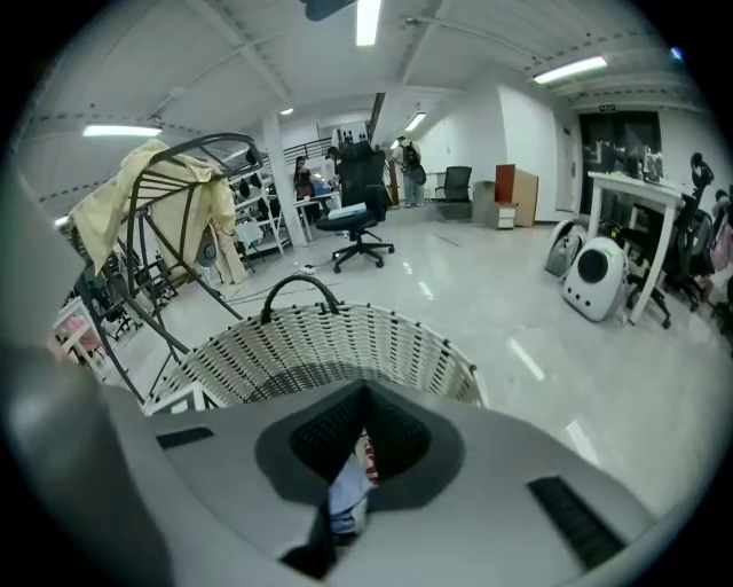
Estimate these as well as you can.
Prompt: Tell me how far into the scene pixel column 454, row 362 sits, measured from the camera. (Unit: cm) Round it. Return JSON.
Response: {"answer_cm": 17}

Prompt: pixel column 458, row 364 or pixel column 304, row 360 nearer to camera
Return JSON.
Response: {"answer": "pixel column 458, row 364"}

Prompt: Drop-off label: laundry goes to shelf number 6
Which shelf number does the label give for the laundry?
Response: The label says the laundry goes to shelf number 6.

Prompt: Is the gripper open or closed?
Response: It looks nearly closed.

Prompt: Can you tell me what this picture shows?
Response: A fisheye view from a gripper looks out over a bright indoor workspace with a woven basket in front, office chairs, tables, a metal frame draped with cloth, and a few people in the background.

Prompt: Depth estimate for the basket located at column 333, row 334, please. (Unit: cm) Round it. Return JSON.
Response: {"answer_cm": 29}

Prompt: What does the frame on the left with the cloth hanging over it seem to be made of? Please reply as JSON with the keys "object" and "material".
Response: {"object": "frame", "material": "dark metal"}

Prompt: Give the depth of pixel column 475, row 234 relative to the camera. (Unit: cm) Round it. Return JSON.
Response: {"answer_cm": 202}

